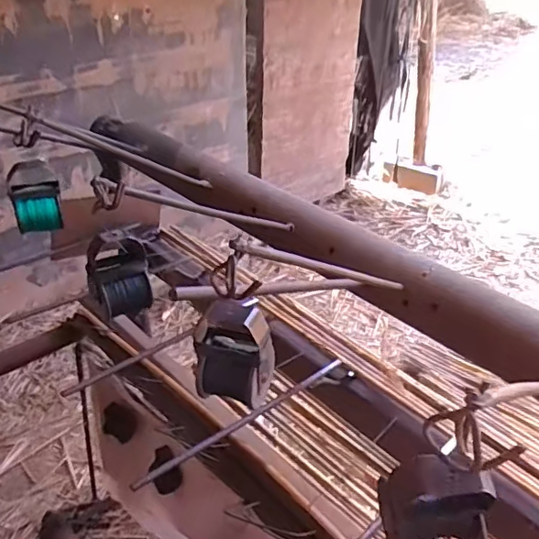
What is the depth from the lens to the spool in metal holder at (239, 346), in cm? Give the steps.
Opposite edges: (249, 298), (249, 409)
Real span across the view ~ 7.8 cm
Apparent span = 409 - 298 = 111 px
Focal length ~ 530 px
Depth = focal length * real span / apparent span = 530 * 7.8 / 111 = 37.2 cm
